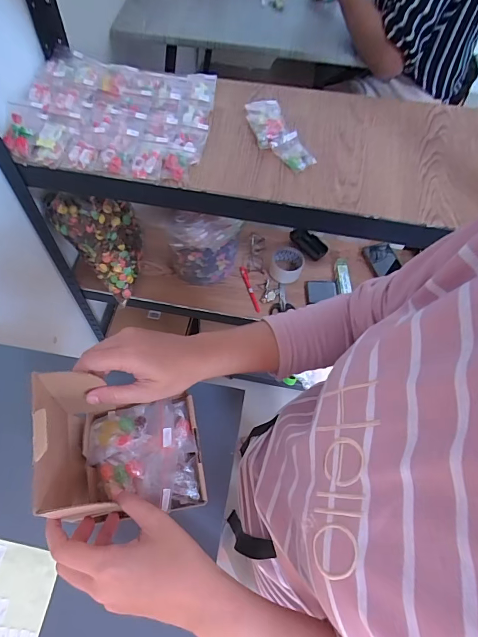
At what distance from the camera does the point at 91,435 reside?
35.3cm

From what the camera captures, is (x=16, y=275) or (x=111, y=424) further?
(x=16, y=275)

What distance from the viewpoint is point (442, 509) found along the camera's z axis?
0.652 ft

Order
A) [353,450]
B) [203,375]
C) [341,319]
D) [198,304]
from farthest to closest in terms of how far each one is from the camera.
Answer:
[198,304] > [341,319] > [203,375] > [353,450]

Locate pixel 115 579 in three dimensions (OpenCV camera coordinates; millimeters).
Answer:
(-86, 182, 220)

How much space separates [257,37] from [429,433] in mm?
1371

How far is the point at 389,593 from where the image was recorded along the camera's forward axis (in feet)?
0.635

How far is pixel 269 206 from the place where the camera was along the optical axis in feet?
2.225

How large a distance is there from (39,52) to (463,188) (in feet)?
2.682

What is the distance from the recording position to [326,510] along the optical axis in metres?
0.247

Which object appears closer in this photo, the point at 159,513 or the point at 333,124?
the point at 159,513

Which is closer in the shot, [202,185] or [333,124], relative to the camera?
[202,185]

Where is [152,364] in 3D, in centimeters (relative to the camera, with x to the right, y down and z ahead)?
(-7.7, 4.3, 31.0)

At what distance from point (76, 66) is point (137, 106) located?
0.158m

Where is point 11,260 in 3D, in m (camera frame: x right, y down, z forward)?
(-0.491, -0.117, 0.767)

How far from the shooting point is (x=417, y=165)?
2.481 feet

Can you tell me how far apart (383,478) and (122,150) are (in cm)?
66.8

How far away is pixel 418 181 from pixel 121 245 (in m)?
0.615

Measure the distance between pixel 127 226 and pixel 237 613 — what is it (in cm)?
81.7

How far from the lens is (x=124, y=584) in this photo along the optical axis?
22.0 centimetres

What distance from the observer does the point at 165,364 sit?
0.316 metres

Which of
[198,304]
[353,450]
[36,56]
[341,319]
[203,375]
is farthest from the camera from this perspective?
[198,304]

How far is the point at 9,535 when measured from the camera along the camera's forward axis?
0.328 m
